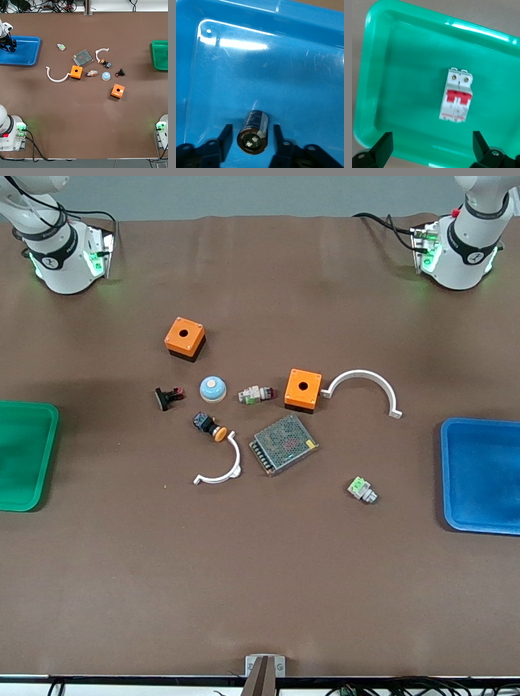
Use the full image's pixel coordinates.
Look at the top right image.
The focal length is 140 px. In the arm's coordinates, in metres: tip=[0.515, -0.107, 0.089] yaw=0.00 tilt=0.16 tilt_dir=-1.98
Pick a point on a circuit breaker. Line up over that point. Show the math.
Circuit breaker: at (456, 99)
Where the gripper would land: (438, 103)
Offset right in the image ≈ 0.028 m
Offset up in the image ≈ 0.035 m
Image right, in the arm's axes = (cos(yaw), sin(yaw)) = (cos(0.00), sin(0.00)) = (1.000, 0.000)
Image up, in the arm's axes = (-sin(yaw), cos(yaw)) = (0.000, 1.000)
Move = offset right · image right + offset up · image up = 0.028 · (1.000, 0.000) + 0.035 · (0.000, 1.000) = (0.028, 0.035) m
Goal = tip + move = (0.515, -0.107) + (0.028, 0.035) = (0.543, -0.072) m
Length of the move = √(0.028² + 0.035²) = 0.045 m
Already lined up (within 0.02 m)? 0.045 ≥ 0.02, so no
